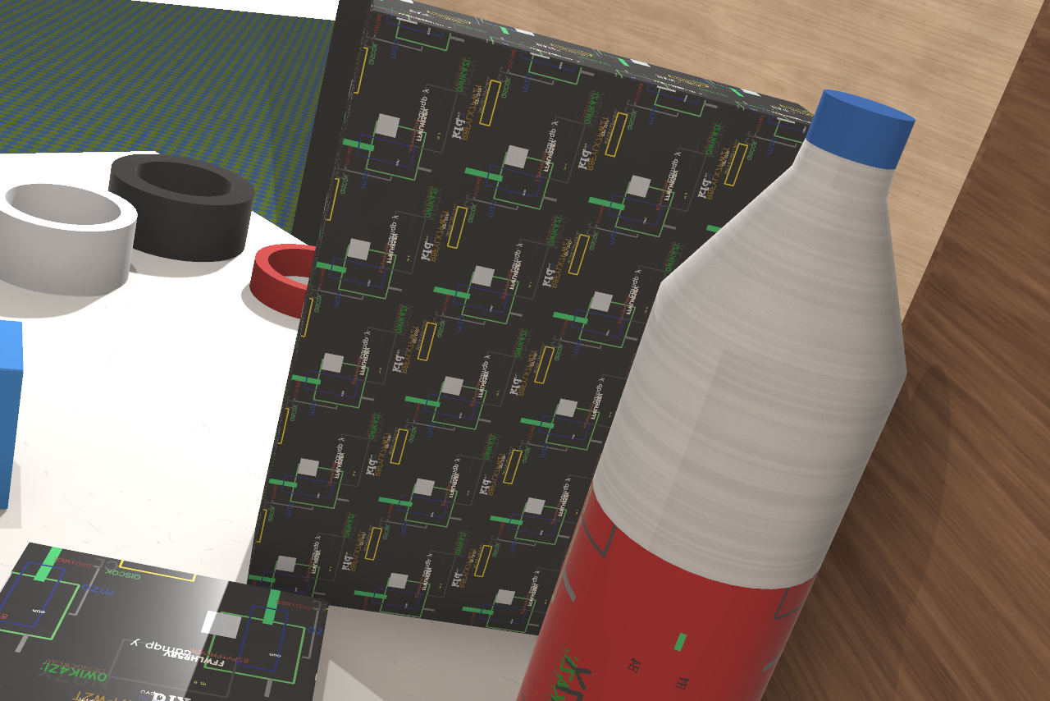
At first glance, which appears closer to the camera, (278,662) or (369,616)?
(278,662)

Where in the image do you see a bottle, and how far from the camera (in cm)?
[738,435], 36.2 cm

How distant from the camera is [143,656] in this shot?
1.519 ft

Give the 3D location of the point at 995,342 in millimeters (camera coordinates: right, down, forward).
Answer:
(145, -2, 353)

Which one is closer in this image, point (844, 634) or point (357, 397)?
point (844, 634)

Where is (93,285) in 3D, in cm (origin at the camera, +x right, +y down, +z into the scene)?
(-29.9, -4.5, 79.4)

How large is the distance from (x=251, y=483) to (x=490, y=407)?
18.5 centimetres

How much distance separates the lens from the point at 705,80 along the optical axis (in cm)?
52.4

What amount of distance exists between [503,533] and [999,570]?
269 mm

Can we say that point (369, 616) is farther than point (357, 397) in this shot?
Yes

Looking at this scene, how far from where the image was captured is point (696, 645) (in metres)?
0.392

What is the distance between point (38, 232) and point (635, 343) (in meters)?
0.451

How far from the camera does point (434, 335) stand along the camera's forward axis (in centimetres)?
50.7

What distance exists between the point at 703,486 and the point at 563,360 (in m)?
0.159

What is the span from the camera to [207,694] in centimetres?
45.4

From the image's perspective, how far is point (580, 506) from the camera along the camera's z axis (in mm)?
555

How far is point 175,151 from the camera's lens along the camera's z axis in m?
3.486

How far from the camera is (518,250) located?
1.623ft
